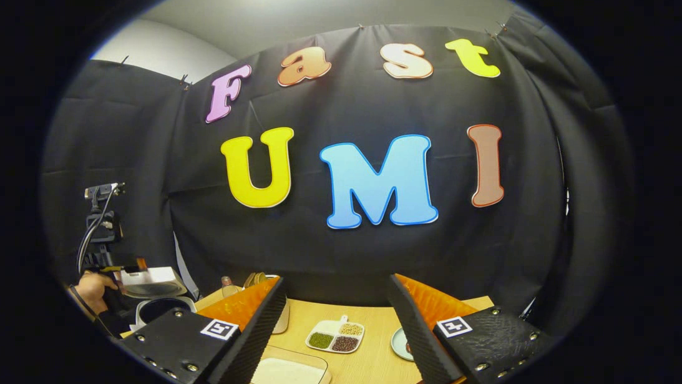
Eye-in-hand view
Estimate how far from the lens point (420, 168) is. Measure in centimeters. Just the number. 57.3
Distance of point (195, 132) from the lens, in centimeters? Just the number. 68.3
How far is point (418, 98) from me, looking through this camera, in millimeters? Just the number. 570
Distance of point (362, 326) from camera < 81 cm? yes
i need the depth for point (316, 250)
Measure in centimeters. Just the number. 66.1
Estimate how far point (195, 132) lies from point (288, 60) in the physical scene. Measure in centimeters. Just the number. 54.5
